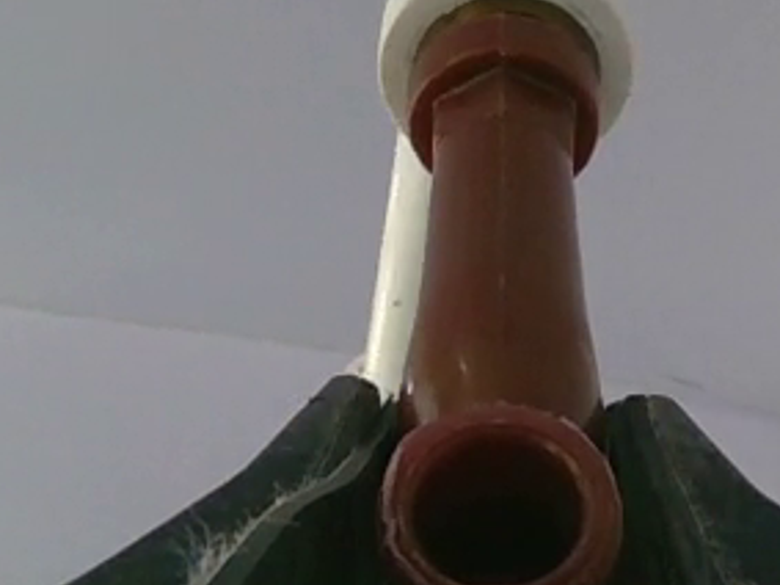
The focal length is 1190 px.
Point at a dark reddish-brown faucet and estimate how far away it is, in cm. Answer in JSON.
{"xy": [497, 489], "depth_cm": 11.4}
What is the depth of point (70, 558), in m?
0.853
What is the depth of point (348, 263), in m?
0.847
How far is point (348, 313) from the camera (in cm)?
91.4
